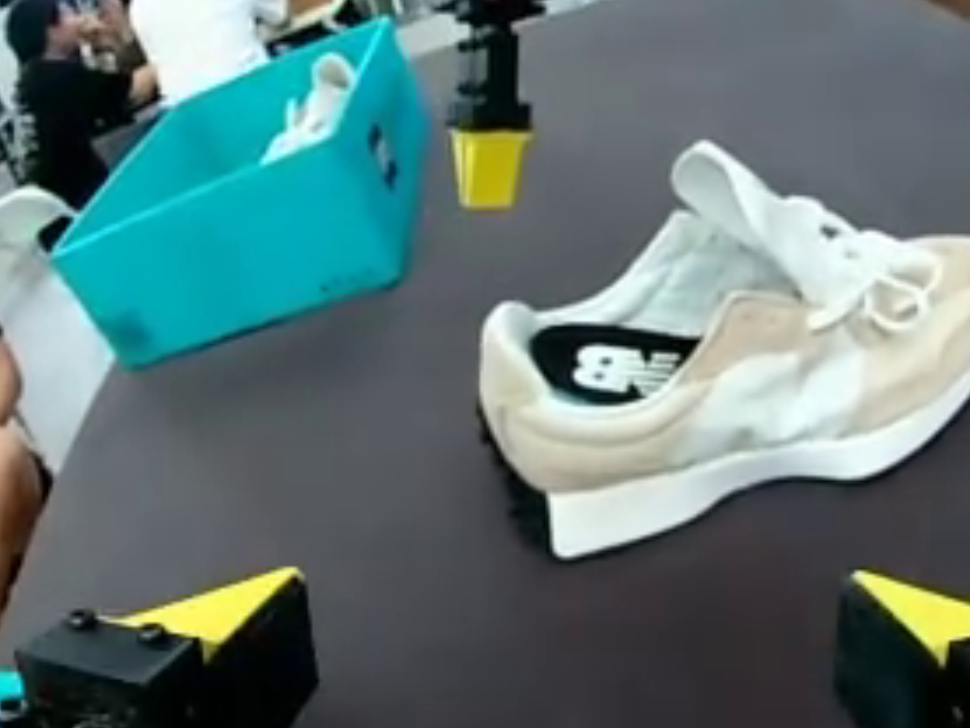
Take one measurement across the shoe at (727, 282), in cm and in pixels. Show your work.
Physical size: about 16.0 cm
Endpoints: (691, 149), (780, 477)
Size in pixels = sqrt((780 - 691)^2 + (477 - 149)^2) = 340 px
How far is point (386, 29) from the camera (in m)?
0.774
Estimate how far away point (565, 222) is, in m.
0.606
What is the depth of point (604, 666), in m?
0.306
